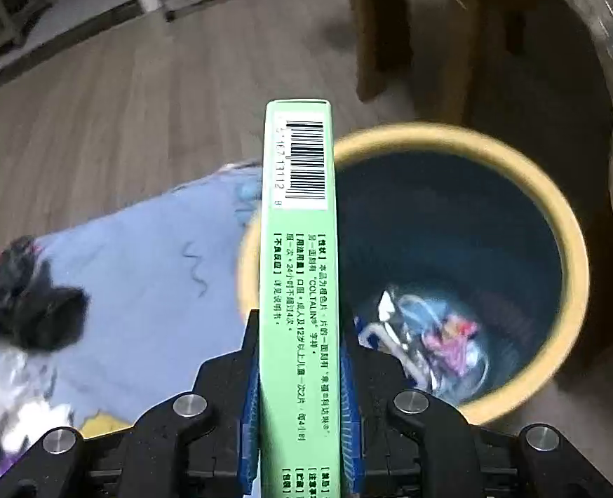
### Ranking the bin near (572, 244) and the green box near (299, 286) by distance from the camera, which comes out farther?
the bin

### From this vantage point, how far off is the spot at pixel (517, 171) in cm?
32.0 cm

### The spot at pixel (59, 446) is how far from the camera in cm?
6.5 cm

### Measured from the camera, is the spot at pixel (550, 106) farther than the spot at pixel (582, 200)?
yes

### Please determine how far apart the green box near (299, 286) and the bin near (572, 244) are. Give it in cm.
26.0 cm

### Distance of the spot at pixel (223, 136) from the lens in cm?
83.0 cm

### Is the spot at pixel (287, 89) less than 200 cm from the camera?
yes

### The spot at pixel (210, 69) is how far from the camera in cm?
98.6 cm

